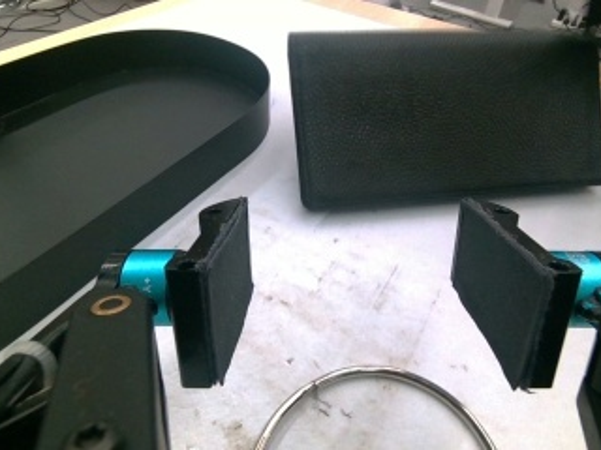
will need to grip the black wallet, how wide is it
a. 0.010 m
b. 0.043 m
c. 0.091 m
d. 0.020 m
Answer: c
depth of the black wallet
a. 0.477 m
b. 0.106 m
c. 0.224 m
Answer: c
